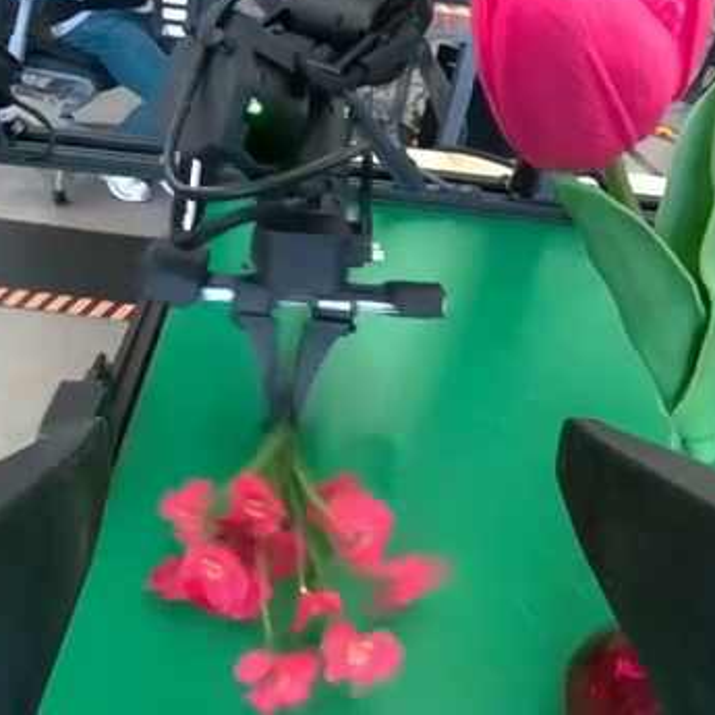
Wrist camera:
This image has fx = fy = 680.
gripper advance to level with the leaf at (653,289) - 5.9cm
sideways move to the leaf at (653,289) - Right 8.1cm
